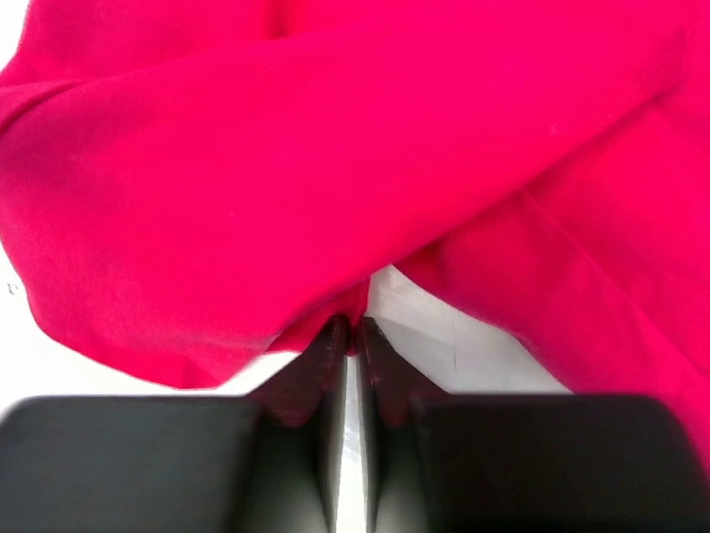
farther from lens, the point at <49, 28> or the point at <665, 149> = The point at <49, 28>.
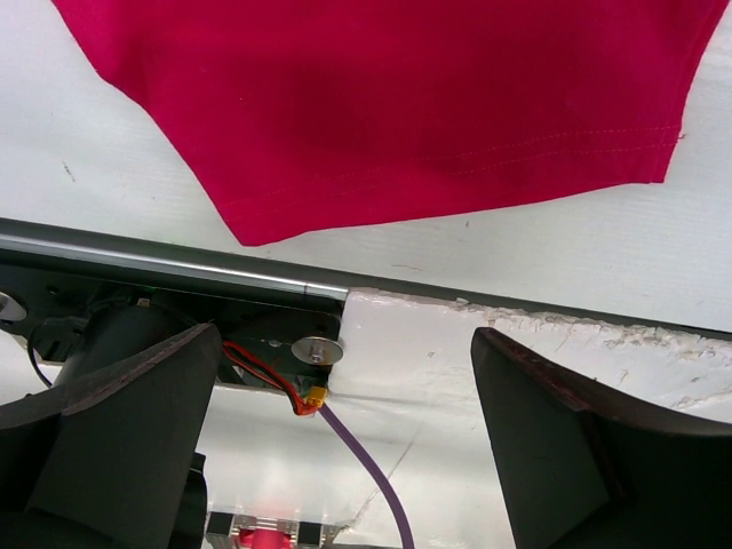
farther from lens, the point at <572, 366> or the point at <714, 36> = The point at <572, 366>.
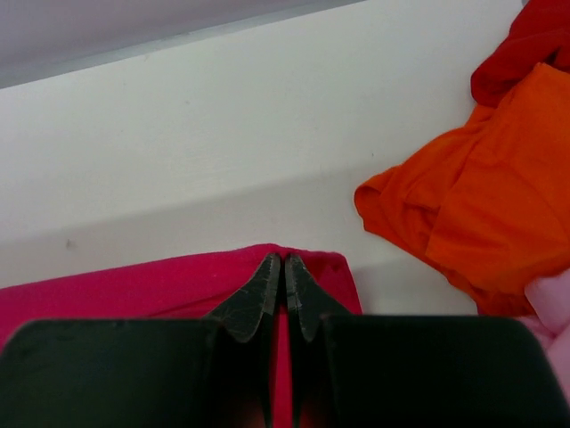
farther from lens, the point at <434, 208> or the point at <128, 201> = The point at <128, 201>.
